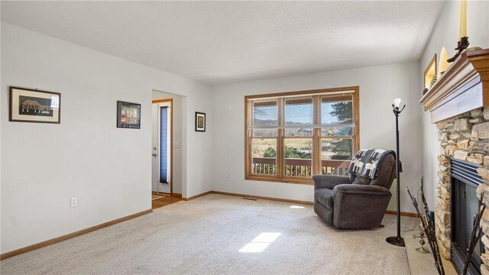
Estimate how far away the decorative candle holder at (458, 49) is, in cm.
152.3
